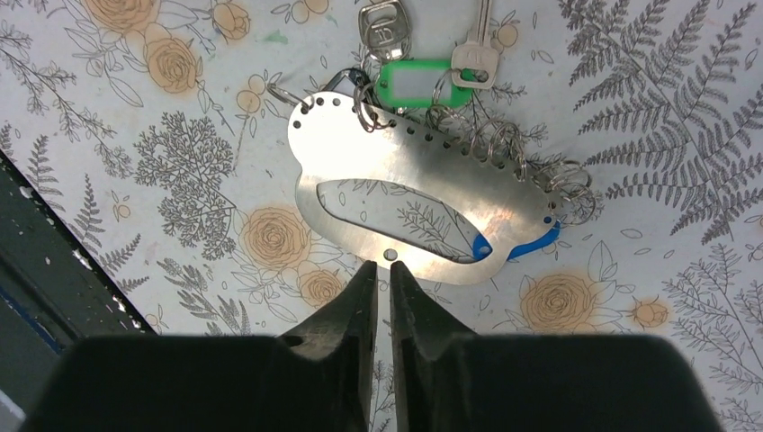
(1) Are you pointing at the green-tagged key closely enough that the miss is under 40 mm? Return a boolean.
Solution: true
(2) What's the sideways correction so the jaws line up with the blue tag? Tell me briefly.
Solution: Should be 83 mm right.
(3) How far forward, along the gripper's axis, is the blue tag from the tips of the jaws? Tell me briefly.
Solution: Around 49 mm to go.
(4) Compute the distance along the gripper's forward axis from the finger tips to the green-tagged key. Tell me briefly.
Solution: Something like 95 mm.
